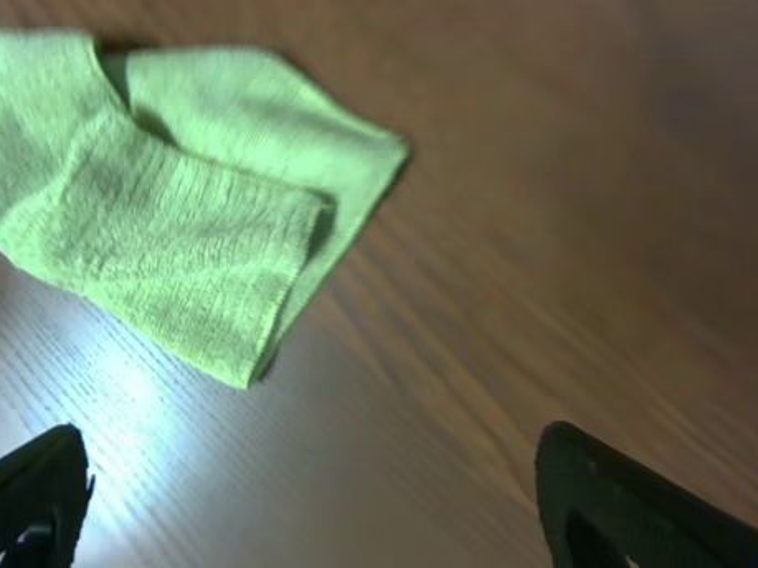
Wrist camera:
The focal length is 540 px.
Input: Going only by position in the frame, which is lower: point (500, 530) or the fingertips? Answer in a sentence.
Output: In the frame, point (500, 530) appears lower than the fingertips.
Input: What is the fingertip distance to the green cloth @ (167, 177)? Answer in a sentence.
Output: The distance separating the green cloth @ (167, 177) from the fingertips is 9.3 in.
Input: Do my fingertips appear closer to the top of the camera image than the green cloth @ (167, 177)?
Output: No.
